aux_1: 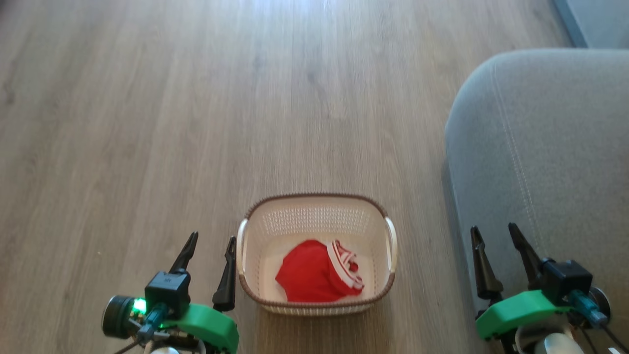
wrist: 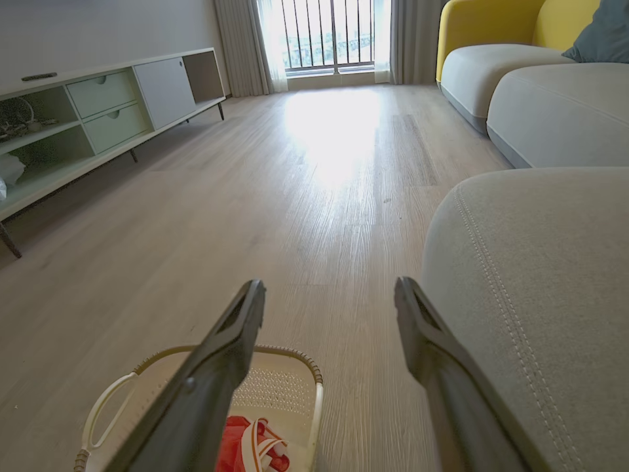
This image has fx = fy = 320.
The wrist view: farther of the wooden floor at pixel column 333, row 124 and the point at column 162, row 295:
the wooden floor at pixel column 333, row 124
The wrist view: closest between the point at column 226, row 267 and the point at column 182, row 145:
the point at column 226, row 267
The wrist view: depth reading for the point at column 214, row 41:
10.2 ft
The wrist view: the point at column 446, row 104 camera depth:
7.6 ft
